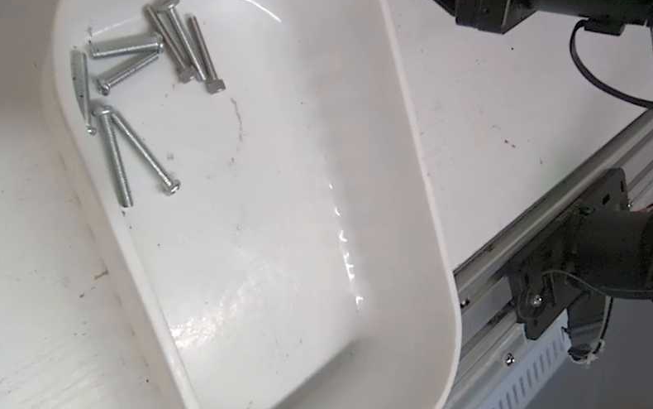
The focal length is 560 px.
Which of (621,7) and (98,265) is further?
(621,7)

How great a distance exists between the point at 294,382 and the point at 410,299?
0.253ft

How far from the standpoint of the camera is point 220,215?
27.7cm

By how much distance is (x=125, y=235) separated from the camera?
0.601ft

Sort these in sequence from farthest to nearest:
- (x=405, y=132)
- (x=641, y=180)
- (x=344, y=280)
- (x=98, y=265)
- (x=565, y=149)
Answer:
(x=641, y=180) > (x=565, y=149) > (x=344, y=280) > (x=405, y=132) > (x=98, y=265)

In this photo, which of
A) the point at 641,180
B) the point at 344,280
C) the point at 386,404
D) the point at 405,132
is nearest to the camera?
the point at 405,132

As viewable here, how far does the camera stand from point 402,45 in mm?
366

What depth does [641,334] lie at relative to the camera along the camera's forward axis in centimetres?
59.8

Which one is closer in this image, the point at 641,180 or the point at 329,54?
the point at 329,54

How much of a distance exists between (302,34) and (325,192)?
0.080 metres

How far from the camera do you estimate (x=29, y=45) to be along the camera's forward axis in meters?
0.223

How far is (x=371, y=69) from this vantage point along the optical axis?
276mm

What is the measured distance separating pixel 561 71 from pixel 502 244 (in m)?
0.156

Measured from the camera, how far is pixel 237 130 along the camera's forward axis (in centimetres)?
28.4

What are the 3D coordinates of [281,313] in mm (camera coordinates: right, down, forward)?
(-26, 56, 300)

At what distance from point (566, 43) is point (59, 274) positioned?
442mm

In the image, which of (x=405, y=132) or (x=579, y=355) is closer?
(x=405, y=132)

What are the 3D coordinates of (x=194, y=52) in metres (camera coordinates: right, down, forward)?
(-0.065, -0.068, 0.269)

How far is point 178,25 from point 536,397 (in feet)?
1.289

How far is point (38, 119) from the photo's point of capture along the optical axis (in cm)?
22.4

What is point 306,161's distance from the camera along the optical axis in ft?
1.020

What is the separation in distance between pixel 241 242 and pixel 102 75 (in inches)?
3.93

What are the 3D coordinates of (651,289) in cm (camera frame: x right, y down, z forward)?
(24.3, 6.2, 44.0)
